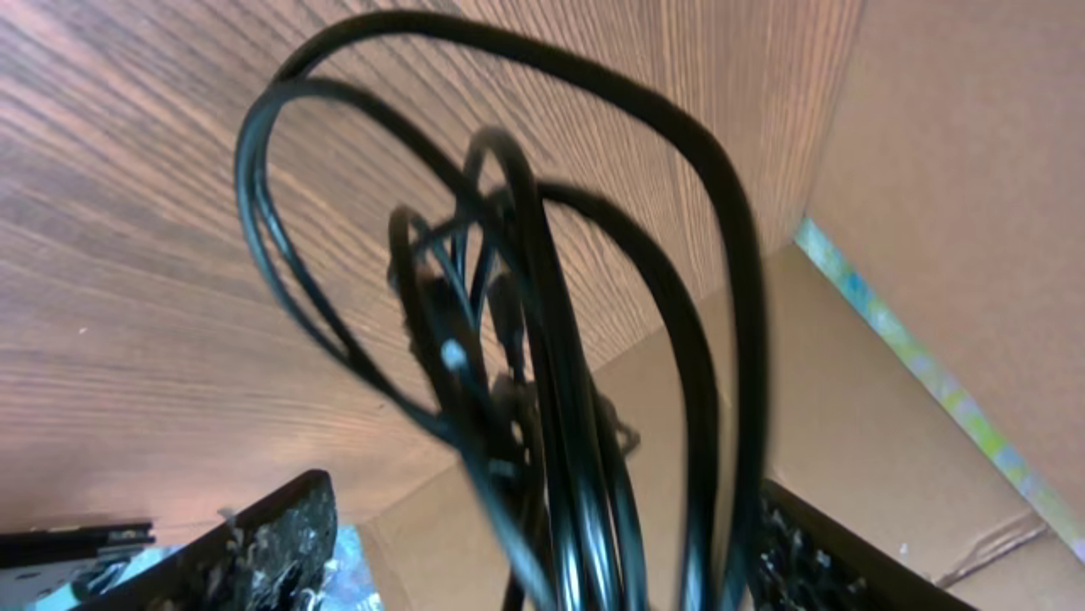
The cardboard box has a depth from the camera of 71.0 cm.
